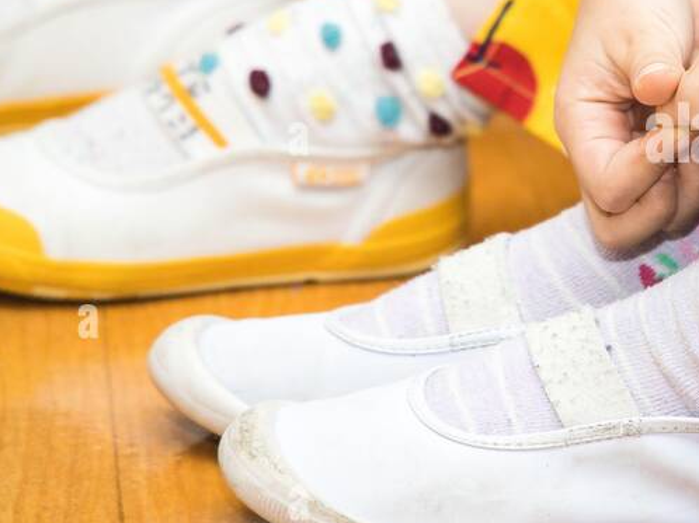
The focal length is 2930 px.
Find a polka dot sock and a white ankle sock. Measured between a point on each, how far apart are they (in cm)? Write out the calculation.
Polka dot sock: pixel (296, 87), depth ~ 92.4 cm
White ankle sock: pixel (550, 274), depth ~ 84.8 cm
Offset across the image ~ 10.2 cm
Depth offset = 92.4 - 84.8 = 7.6 cm
Distance = sqrt(offset across the image**2 + depth offset**2) = sqrt(10.2**2 + 7.6**2) = 12.7 cm
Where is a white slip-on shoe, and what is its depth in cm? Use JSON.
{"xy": [538, 480], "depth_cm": 78.6}
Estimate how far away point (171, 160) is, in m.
0.927
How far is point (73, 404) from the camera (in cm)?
86.9
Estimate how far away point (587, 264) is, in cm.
84.5
